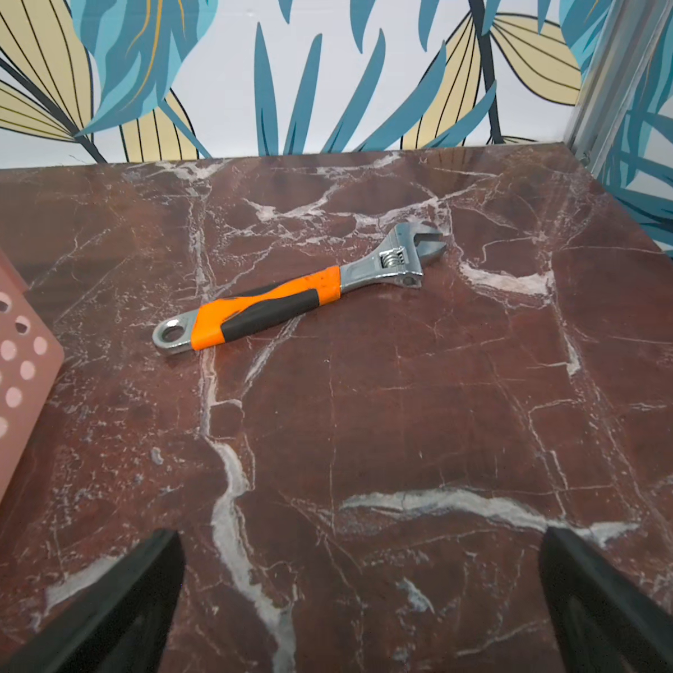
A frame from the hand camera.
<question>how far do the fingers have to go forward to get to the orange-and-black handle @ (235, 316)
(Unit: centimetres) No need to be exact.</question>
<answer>14 centimetres</answer>
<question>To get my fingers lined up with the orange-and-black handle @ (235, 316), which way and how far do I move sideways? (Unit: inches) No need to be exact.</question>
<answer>Left by 3 inches</answer>
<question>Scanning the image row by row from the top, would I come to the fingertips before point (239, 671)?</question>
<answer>Yes</answer>
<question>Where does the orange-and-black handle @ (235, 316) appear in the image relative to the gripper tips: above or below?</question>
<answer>Above</answer>
